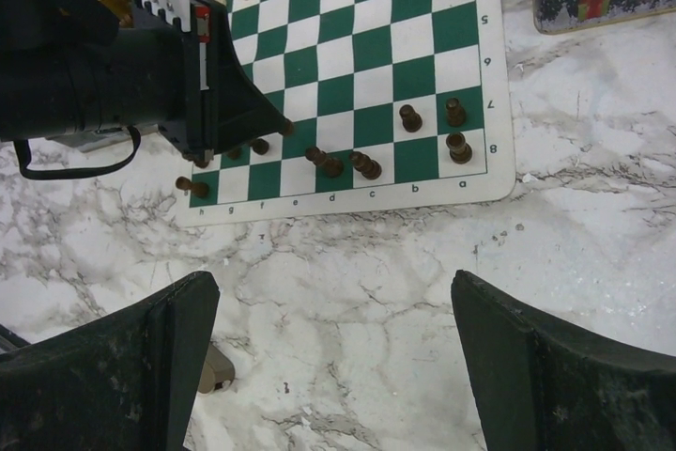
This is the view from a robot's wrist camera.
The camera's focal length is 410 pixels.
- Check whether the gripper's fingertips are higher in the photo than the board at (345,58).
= no
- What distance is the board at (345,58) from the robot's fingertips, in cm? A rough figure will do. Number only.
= 29
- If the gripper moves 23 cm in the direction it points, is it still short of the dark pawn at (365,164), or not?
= no
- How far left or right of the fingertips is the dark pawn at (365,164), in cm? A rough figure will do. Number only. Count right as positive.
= +2
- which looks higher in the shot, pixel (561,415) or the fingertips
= the fingertips
